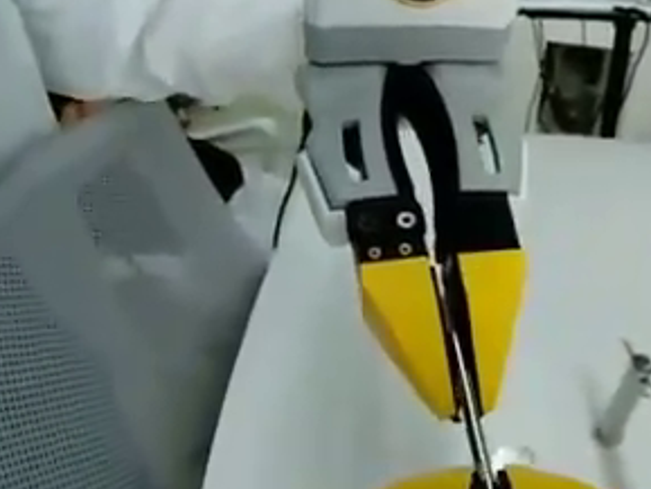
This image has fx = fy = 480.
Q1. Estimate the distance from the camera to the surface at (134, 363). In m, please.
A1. 0.264m

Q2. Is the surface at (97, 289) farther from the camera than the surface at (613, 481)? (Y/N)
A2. Y

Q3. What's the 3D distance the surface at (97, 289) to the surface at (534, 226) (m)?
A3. 0.346m

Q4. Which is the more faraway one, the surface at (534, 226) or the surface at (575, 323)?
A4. the surface at (534, 226)

